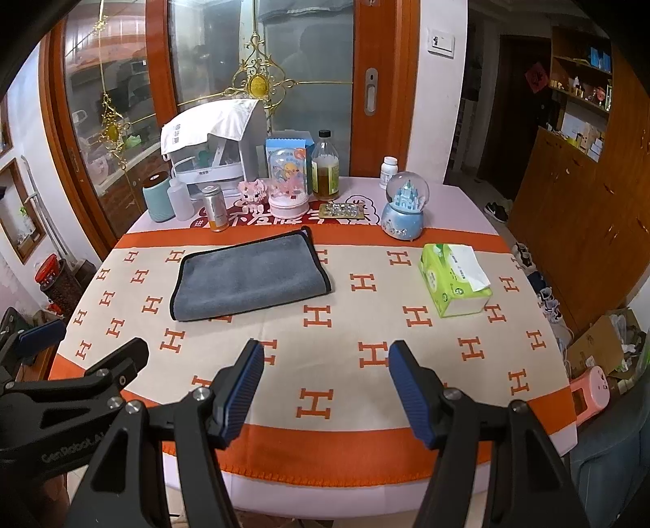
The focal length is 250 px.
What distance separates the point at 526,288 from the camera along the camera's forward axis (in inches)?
17.85

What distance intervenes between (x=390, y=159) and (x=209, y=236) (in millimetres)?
561

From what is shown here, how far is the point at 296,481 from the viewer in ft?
0.782

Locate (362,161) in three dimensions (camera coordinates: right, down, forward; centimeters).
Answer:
(12.5, -40.9, 78.7)

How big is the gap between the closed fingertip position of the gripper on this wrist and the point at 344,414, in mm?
233

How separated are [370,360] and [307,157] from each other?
0.531m

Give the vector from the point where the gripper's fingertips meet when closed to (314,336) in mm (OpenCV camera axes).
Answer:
(-20, 56, 264)

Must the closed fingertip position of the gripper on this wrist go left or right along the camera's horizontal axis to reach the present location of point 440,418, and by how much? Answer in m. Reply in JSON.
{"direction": "right", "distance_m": 0.041}

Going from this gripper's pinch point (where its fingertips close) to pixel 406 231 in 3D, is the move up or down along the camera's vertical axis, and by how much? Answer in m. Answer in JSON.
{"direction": "up", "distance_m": 0.142}

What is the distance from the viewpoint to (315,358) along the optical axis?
0.367m

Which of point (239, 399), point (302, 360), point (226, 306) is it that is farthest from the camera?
point (226, 306)

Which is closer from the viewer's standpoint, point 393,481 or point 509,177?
point 393,481

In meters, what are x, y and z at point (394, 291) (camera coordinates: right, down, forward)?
(0.128, 0.023, 0.457)

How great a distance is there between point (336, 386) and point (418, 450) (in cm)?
15.5

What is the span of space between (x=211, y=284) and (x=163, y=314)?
0.390 ft

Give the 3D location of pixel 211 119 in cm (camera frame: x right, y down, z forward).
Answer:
(-30.9, -43.1, 51.9)

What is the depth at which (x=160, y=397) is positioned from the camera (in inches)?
11.90

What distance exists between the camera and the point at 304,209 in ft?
2.065

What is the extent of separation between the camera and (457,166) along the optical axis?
9.646ft

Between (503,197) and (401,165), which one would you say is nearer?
(401,165)

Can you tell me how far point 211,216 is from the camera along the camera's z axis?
0.559m

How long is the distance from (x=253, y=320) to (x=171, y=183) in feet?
1.592

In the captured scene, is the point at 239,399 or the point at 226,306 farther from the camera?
the point at 226,306

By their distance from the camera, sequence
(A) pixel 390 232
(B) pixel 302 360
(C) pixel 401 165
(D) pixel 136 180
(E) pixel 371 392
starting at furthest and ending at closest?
(D) pixel 136 180 → (C) pixel 401 165 → (A) pixel 390 232 → (B) pixel 302 360 → (E) pixel 371 392

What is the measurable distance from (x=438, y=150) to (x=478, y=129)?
299.3cm

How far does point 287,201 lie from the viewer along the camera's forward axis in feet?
1.970

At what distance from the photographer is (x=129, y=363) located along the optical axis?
97mm
